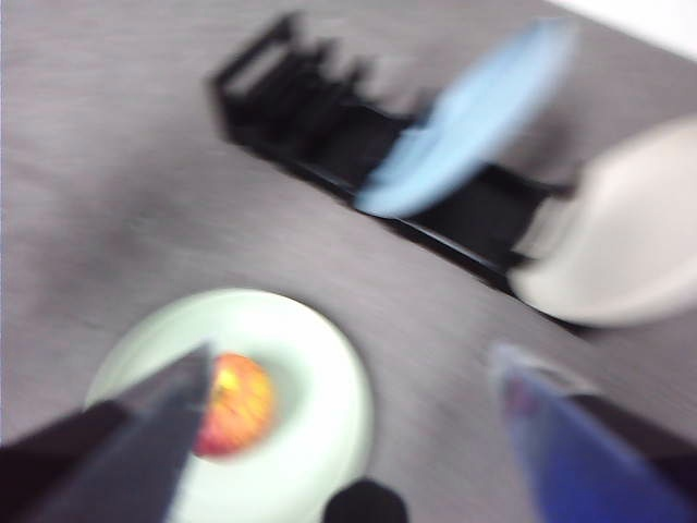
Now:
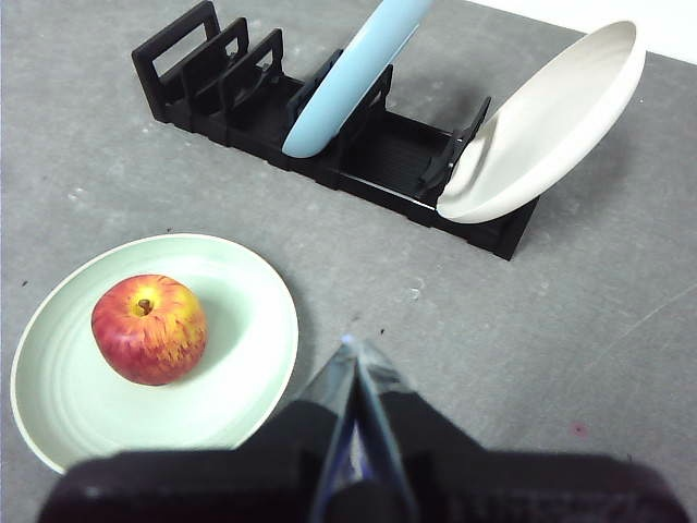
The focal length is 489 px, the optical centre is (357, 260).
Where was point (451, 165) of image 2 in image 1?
[537, 235]
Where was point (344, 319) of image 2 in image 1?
[408, 392]
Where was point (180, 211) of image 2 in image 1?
[247, 254]
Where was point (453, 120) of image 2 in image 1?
[536, 163]
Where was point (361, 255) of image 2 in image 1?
[430, 321]
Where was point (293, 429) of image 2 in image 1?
on the gripper
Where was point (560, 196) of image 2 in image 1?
hidden
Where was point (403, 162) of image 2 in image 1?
[480, 214]
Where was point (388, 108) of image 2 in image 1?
hidden
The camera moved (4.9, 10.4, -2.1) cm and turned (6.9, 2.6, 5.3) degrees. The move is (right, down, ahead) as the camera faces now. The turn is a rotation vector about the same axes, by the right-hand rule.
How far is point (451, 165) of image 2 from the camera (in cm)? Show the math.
Match in image 1: (537, 235)
Lens distortion: small
With the camera's turn undone = (537, 235) rotated by (-6.9, -2.6, -5.3) degrees = (512, 279)
Disparity in y = 279 - 165 = 114 px
Pixels from centre = 279 - 260 = 19 px
Depth = (focal length · move down - pixels from centre · move ahead) / disparity = (489 · 10.4 - 19 · (-2.1)) / 114 = (5085.6 - (-39.9)) / 114 = 5125.5 / 114 = 45.0 cm
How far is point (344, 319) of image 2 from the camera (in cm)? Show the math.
Match in image 1: (408, 392)
Lens distortion: small
With the camera's turn undone = (408, 392) rotated by (-6.9, -2.6, -5.3) degrees = (402, 452)
Disparity in y = 452 - 319 = 133 px
Pixels from centre = 452 - 260 = 192 px
Depth = (focal length · move down - pixels from centre · move ahead) / disparity = (489 · 10.4 - 192 · (-2.1)) / 133 = (5085.6 - (-403.2)) / 133 = 5488.8 / 133 = 41.3 cm
